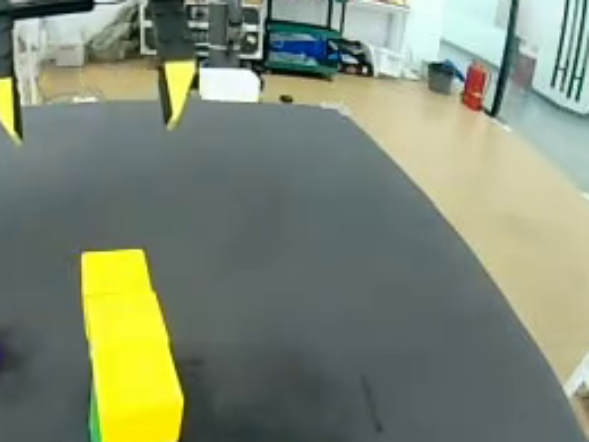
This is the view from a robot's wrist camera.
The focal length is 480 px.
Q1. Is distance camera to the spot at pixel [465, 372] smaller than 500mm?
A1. yes

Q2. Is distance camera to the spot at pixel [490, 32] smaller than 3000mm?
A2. no

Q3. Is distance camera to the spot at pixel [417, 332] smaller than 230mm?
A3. no

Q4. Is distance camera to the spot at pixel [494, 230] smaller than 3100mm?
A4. yes

